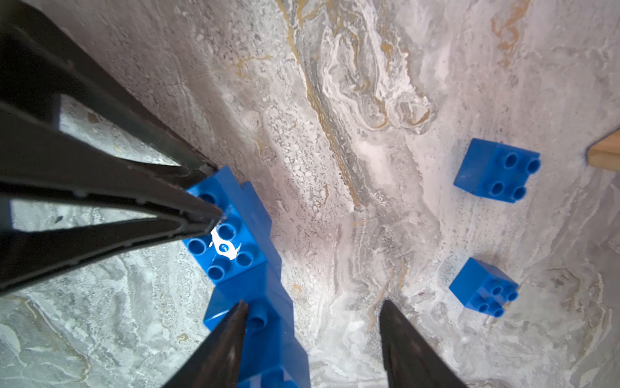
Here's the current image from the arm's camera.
Operator: Sideways and up-down adjustment to point the claw at the small blue square brick near (244, 227)?
Robot: 3.3 cm left and 2.6 cm up
Operator: How far does the hand need to go straight ahead to be even with the small blue square brick near (244, 227)?
Robot: ~2.4 cm
Operator: Are my finger tips less than 9.9 cm off from the smaller blue lego brick near (498, 167)?
Robot: no
